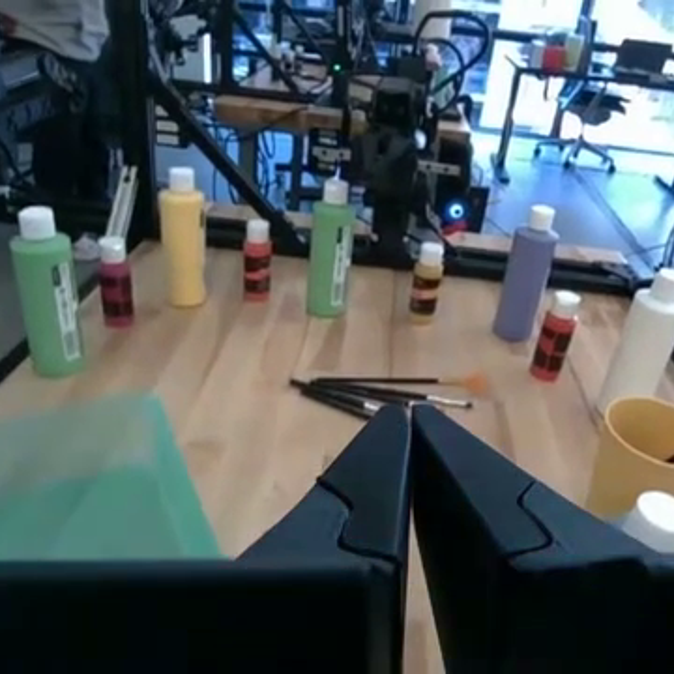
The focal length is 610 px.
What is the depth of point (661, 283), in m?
0.557
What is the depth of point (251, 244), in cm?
73.4
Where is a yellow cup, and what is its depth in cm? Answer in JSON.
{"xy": [648, 429], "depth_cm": 47.8}
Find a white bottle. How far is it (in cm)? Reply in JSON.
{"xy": [656, 319], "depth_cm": 56.0}
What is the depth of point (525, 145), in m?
4.582
